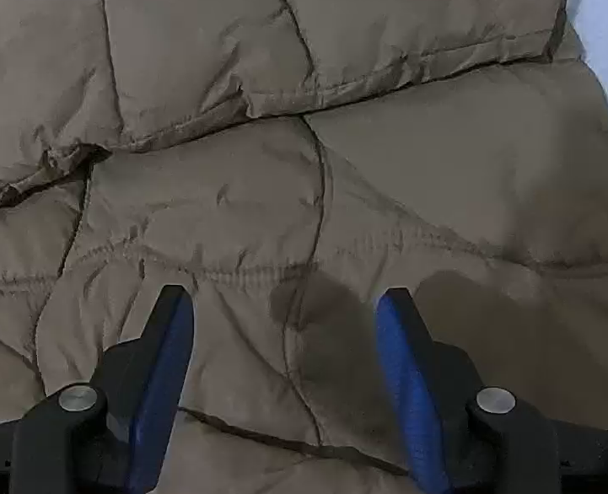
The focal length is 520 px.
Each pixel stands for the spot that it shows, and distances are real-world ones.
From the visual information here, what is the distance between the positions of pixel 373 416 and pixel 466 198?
70 millimetres

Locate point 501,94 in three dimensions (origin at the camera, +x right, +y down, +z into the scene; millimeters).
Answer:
(69, -50, 164)

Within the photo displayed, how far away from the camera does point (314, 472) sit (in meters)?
0.138

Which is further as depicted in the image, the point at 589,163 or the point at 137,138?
the point at 137,138

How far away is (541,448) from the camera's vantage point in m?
0.069

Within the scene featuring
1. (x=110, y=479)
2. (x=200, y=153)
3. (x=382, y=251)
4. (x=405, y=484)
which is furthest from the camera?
(x=200, y=153)

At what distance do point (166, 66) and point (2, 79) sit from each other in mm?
85

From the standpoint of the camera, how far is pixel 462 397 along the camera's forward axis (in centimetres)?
8.4

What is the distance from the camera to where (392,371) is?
10.7 cm

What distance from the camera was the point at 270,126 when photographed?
178 mm

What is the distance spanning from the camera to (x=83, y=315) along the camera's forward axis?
0.170 metres

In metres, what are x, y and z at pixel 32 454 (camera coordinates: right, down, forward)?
(-0.039, 0.032, 0.065)

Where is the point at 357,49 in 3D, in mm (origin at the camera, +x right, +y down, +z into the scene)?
(19, -67, 166)

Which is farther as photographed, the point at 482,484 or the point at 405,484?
the point at 405,484

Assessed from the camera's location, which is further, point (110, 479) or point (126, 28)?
point (126, 28)

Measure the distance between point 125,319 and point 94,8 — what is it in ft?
0.437

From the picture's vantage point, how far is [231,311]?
15.7 cm

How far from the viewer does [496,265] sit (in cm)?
14.3

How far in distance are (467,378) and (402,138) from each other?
98mm

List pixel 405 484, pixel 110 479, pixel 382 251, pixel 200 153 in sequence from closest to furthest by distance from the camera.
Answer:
pixel 110 479
pixel 405 484
pixel 382 251
pixel 200 153

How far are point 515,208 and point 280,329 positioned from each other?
3.10 inches

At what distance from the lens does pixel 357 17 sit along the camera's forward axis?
0.168 meters

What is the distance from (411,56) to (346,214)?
5.9 cm
